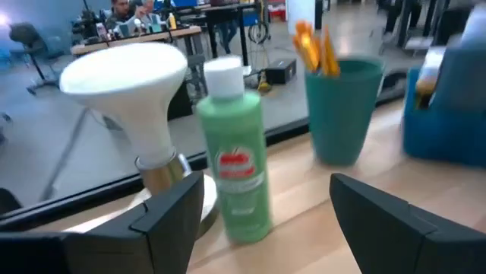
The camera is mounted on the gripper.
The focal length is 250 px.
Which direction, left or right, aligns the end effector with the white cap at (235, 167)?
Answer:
left
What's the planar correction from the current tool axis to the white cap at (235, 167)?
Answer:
left: 17 millimeters / down: 26 millimeters
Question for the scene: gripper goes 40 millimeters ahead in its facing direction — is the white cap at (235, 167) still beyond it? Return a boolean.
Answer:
true
